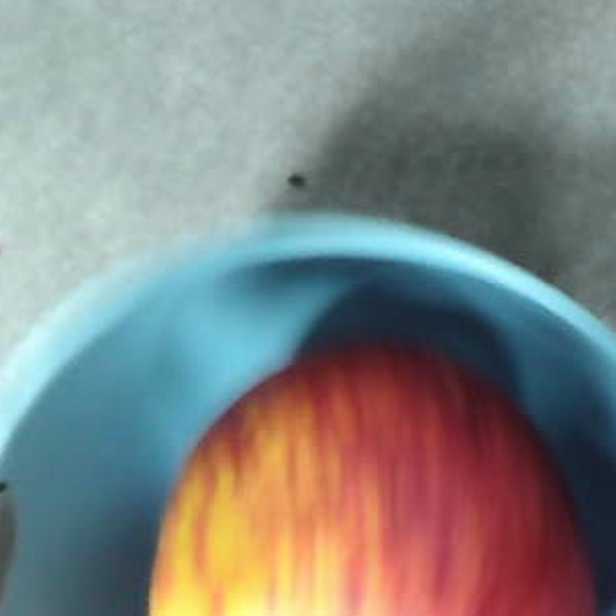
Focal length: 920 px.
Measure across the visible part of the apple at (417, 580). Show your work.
Real size ≈ 7.0 cm
Opposite edges: (159, 540), (594, 608)
Size in the image = √((594 − 159)² + (608 − 540)²) = 440 px
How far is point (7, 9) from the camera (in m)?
0.19
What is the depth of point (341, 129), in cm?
18.4
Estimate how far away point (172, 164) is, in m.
0.19
